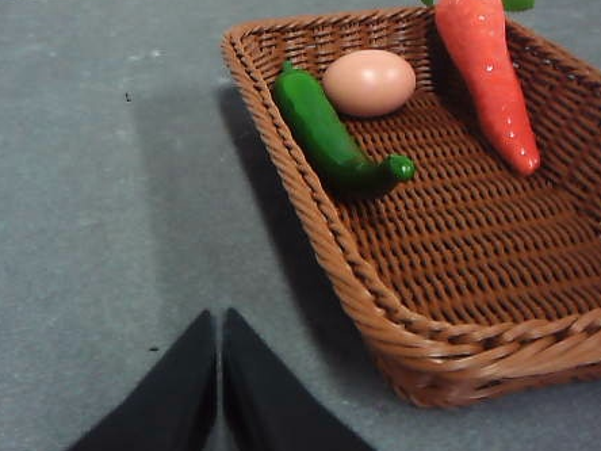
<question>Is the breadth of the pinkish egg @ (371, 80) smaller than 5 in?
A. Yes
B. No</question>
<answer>A.</answer>
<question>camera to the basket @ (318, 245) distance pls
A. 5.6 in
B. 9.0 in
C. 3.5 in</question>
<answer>B.</answer>
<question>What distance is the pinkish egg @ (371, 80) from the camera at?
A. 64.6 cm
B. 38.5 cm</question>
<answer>B.</answer>
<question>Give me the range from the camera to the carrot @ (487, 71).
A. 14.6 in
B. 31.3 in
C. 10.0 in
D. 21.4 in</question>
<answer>A.</answer>
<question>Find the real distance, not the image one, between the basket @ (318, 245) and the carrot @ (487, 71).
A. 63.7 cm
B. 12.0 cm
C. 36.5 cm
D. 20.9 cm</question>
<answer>D.</answer>
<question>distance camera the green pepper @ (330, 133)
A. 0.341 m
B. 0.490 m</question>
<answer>A.</answer>
